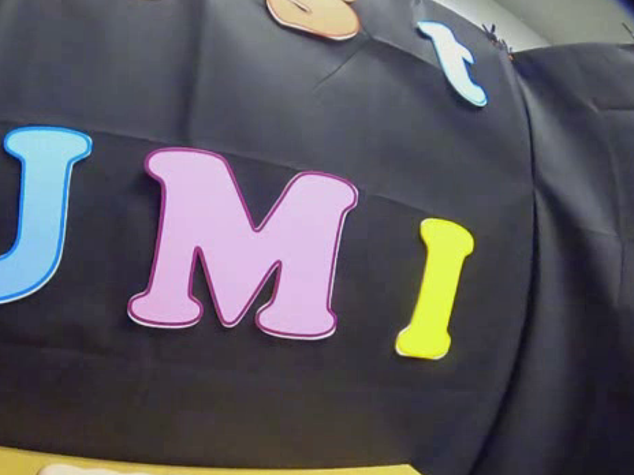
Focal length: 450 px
Of the surface at (64,175) and the surface at (416,153), the more distant from the viewpoint is the surface at (416,153).
The distance separating the surface at (64,175) and the surface at (286,15) is roughly 0.539 metres.
The depth of the surface at (313,284) is 0.732 metres.
Between the surface at (286,15) and the surface at (133,6), the one closer to the camera is the surface at (133,6).
In this image, the depth of the surface at (391,412) is roughly 0.814 metres.
The scene depth at the surface at (59,14) is 0.557 metres.
